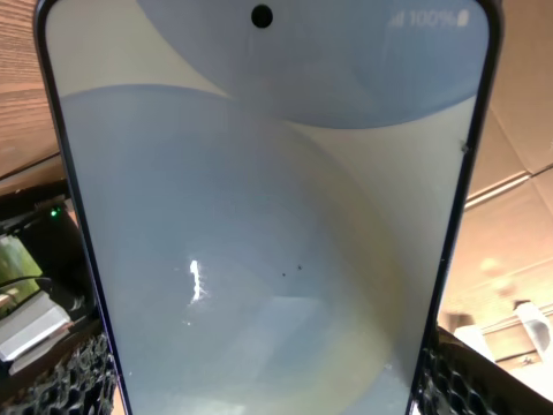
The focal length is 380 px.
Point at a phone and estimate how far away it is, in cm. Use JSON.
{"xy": [269, 122], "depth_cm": 6.6}
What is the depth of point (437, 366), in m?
0.083
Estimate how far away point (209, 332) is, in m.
0.084
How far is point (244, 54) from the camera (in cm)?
6.2
